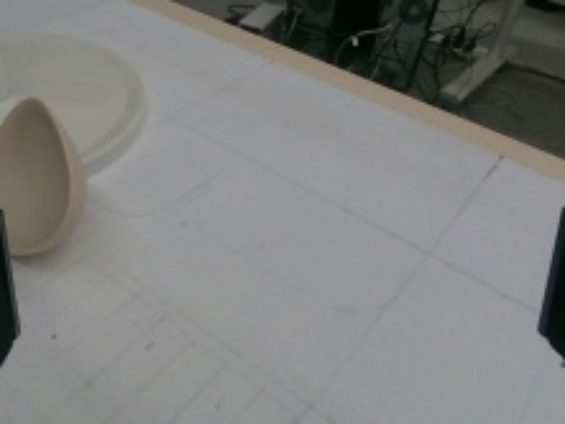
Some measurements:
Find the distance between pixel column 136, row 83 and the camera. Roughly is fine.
41 centimeters
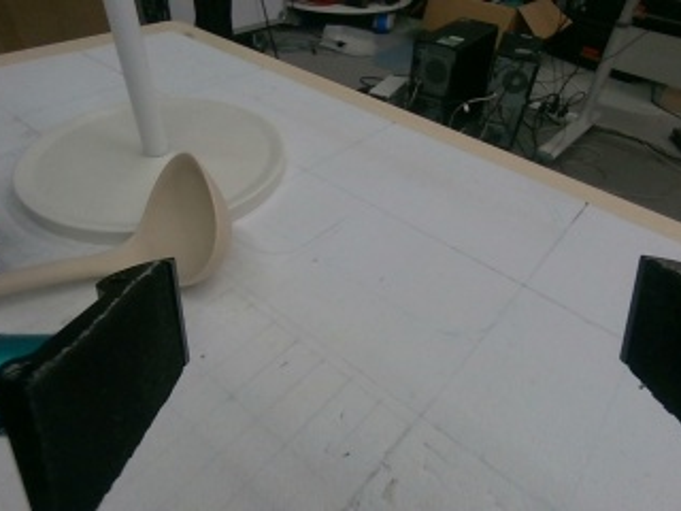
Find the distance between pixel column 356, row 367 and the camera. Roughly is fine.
25 centimeters
